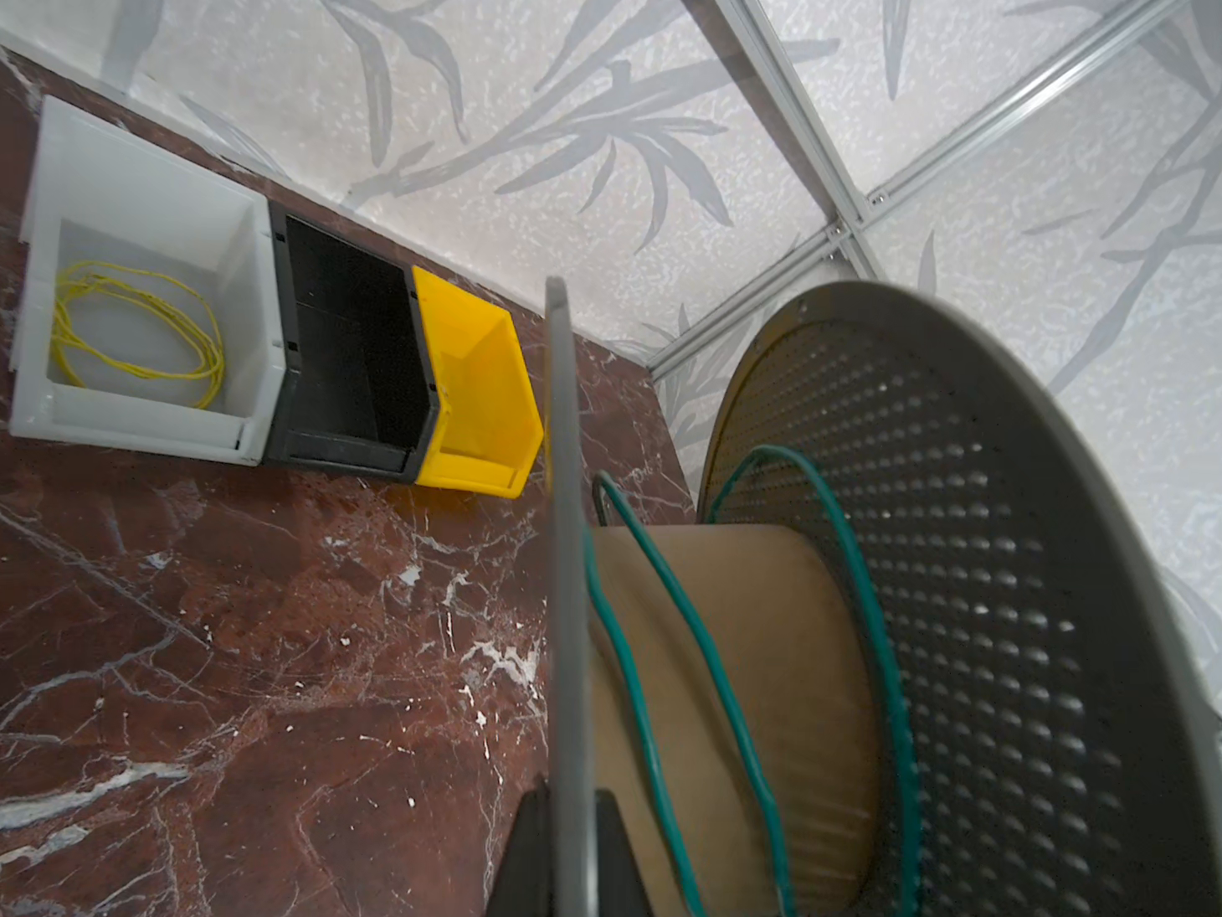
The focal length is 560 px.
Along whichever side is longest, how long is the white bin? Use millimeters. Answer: Approximately 186 mm.
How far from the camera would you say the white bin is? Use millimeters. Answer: Approximately 378 mm.
